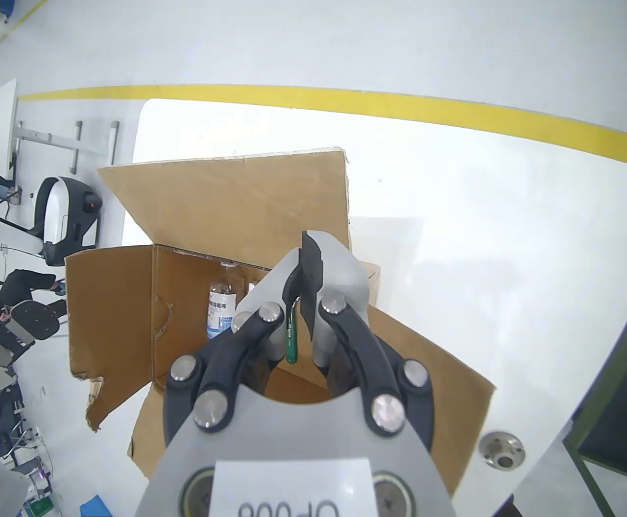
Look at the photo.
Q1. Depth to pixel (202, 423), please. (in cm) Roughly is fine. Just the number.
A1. 5

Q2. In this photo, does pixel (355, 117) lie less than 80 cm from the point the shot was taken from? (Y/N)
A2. Y

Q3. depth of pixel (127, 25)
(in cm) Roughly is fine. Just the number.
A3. 161

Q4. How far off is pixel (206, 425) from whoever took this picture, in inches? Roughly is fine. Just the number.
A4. 2

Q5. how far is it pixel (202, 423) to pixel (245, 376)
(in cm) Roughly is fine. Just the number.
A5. 2

